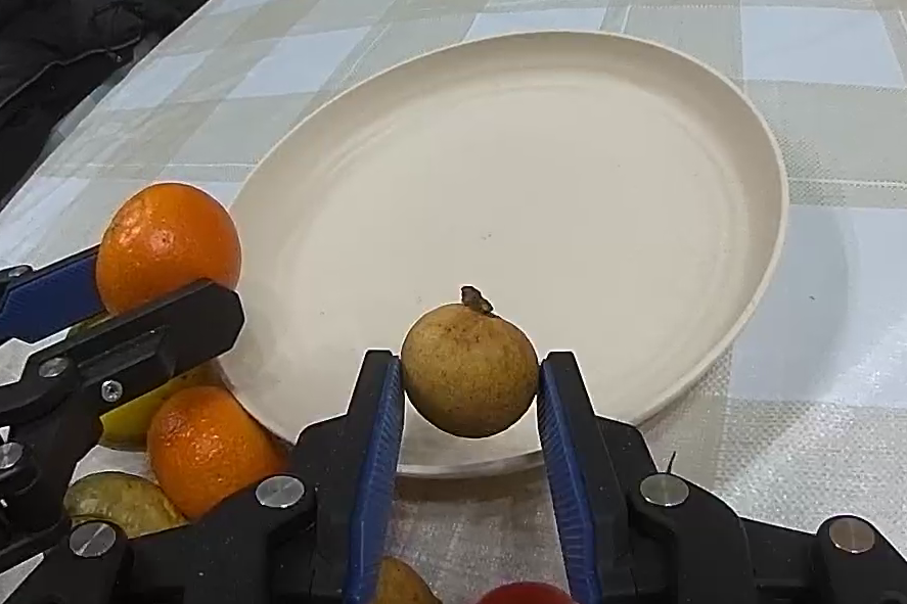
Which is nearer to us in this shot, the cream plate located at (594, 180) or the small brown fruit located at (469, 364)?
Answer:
small brown fruit
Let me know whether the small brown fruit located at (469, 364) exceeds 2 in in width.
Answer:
No.
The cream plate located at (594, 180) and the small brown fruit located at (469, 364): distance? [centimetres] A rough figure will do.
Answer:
13
